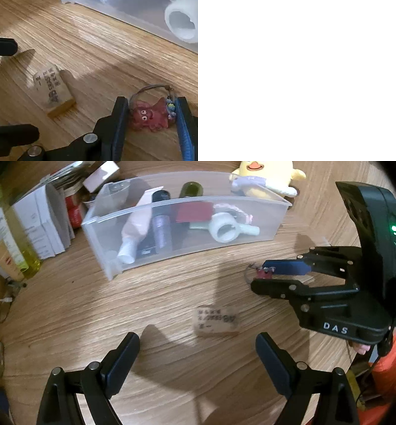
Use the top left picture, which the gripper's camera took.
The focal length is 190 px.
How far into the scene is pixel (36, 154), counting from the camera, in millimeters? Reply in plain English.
From the lens, pixel (36, 154) is about 77 millimeters away.
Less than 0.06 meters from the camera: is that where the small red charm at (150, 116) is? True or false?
False
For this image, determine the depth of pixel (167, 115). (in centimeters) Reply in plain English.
Pixel (167, 115) appears at a camera distance of 11.8 centimeters.
